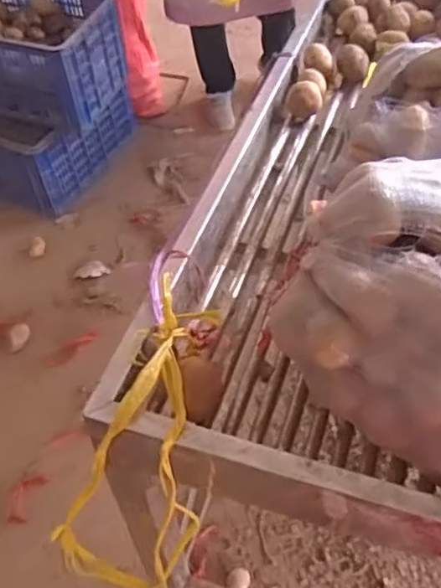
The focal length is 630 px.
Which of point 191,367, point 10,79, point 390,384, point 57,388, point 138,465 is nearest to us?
point 390,384

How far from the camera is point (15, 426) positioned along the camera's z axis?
1.632m

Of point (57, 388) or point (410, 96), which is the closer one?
point (410, 96)

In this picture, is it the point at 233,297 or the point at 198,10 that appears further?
the point at 198,10

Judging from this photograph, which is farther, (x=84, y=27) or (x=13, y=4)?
(x=13, y=4)

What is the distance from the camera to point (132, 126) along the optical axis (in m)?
2.223

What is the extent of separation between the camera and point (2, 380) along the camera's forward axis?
1710 millimetres

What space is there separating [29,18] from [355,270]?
1652 millimetres

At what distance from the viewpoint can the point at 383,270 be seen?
0.588 metres

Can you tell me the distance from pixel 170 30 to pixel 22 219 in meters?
1.077

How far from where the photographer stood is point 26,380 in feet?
5.558

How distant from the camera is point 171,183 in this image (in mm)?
2123

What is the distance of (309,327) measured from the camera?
24.27 inches

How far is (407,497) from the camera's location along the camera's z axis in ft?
1.958

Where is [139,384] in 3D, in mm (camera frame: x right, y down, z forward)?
(-83, 94, 662)

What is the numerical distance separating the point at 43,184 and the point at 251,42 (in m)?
1.192

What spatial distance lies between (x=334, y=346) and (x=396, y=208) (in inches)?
5.71

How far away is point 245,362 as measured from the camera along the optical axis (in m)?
0.765

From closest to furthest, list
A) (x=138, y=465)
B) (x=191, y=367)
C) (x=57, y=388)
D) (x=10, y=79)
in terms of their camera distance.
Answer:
1. (x=191, y=367)
2. (x=138, y=465)
3. (x=57, y=388)
4. (x=10, y=79)

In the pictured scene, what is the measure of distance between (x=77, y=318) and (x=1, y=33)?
2.849 ft

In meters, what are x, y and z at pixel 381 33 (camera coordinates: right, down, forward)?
(0.301, -0.486, 1.147)

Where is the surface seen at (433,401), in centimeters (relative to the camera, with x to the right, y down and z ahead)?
(19.5, 9.9, 57.2)

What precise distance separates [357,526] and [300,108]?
0.682m
